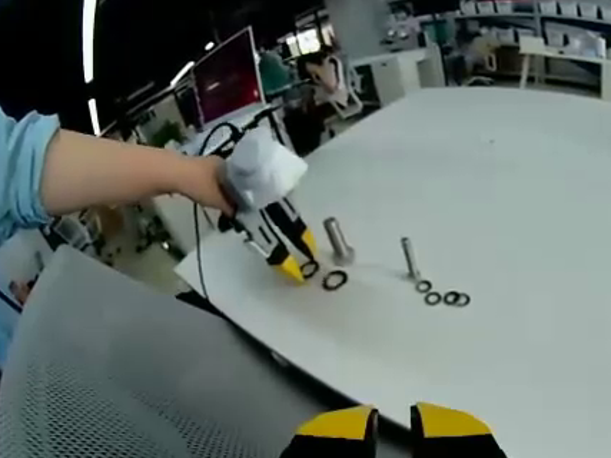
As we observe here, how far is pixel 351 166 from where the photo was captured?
0.69 m

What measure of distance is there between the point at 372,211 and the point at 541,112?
2.107ft

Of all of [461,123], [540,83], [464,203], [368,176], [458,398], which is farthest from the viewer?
[540,83]

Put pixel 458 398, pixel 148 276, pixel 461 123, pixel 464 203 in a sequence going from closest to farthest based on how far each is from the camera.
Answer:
1. pixel 458 398
2. pixel 464 203
3. pixel 461 123
4. pixel 148 276

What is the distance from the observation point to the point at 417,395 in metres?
0.23

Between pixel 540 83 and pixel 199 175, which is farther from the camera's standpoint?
pixel 540 83

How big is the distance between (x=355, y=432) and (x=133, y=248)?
13.590ft

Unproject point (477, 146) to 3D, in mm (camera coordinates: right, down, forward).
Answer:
(356, -191, 561)

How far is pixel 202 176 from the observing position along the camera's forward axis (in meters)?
0.33

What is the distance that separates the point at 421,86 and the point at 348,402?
4173mm

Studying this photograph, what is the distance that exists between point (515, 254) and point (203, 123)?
42.51 inches

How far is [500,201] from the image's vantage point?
15.37 inches

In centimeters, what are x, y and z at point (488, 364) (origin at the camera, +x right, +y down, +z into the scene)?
(16.2, 12.1, 21.6)

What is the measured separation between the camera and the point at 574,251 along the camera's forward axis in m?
0.26

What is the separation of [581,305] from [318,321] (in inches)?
12.02

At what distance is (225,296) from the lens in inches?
18.74

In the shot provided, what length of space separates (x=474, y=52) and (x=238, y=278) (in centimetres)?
479.7

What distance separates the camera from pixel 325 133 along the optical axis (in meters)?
2.85

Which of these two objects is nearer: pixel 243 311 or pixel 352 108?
pixel 243 311

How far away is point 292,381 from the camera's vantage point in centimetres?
31.4

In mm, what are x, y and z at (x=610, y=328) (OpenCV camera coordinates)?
(292, 88, 169)

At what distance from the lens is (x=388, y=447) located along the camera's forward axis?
0.20 m

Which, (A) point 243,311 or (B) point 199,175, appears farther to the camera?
(A) point 243,311
